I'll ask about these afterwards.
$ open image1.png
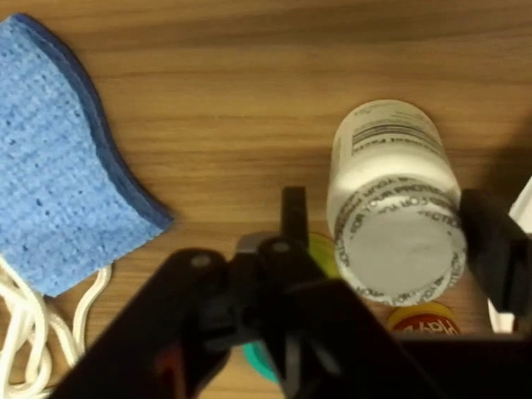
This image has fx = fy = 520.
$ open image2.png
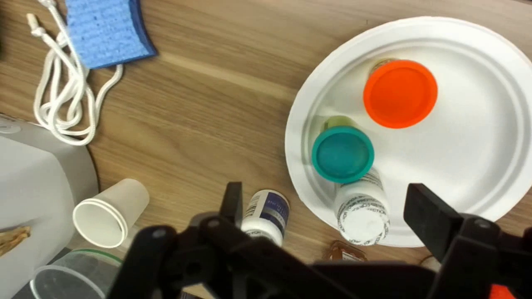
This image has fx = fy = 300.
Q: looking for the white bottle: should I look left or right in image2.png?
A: Right.
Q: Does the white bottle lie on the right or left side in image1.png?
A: Right.
